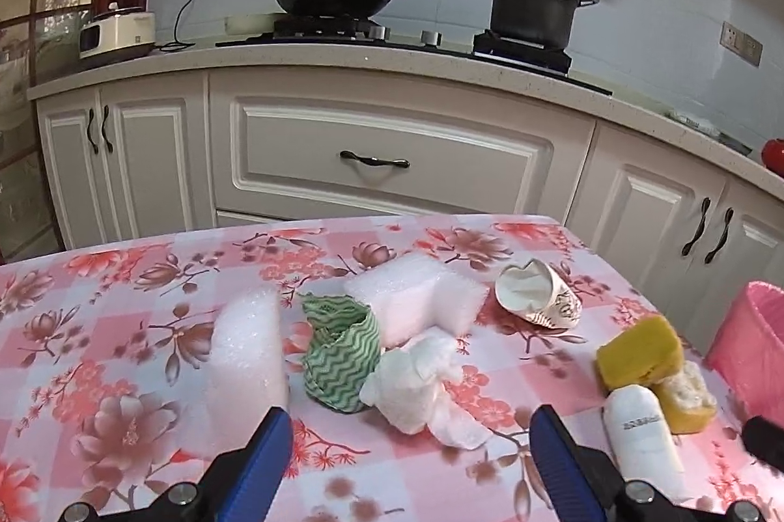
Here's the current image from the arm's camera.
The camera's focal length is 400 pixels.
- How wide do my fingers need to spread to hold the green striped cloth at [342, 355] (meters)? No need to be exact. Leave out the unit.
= 0.04
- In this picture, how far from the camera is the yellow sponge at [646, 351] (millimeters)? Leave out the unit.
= 266
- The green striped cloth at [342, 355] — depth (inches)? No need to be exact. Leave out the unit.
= 9
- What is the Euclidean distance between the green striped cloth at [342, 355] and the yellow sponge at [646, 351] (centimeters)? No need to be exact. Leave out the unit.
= 22
